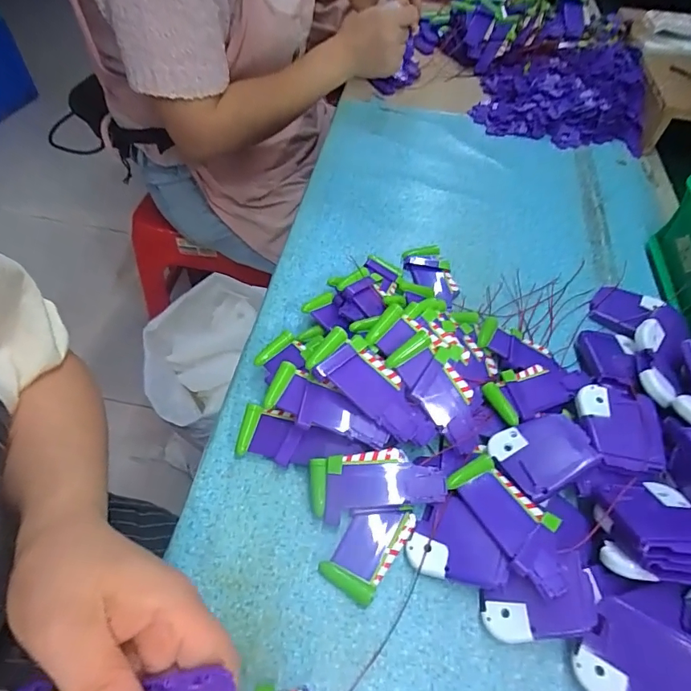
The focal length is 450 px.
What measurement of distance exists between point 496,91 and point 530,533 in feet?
2.004

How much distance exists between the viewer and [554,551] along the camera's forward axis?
0.275 meters

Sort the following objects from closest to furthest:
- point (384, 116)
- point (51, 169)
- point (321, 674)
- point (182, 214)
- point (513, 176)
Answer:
point (321, 674) → point (513, 176) → point (384, 116) → point (182, 214) → point (51, 169)

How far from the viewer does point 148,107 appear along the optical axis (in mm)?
604

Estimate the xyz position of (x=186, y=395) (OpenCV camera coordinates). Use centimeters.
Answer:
(-27.6, 8.7, 78.8)

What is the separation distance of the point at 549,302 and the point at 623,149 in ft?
1.012

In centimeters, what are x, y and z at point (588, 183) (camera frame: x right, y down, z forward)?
(29.3, -19.5, 54.5)

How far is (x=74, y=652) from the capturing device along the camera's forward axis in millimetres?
180

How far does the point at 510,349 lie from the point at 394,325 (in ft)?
0.384

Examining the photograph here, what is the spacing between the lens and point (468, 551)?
286 mm

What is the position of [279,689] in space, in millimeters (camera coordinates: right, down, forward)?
(-37, 194, 255)

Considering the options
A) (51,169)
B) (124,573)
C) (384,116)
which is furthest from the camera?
(51,169)

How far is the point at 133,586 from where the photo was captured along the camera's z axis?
0.640 ft

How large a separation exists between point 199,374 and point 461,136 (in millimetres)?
575

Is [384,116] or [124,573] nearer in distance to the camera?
[124,573]

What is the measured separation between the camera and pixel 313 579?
28.9 centimetres

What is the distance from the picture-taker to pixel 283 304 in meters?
0.417

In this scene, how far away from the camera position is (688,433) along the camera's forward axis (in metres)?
0.295

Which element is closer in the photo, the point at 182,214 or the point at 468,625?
the point at 468,625

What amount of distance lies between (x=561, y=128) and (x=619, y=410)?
434mm

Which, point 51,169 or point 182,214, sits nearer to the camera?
point 182,214

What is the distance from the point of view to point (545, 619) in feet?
0.856
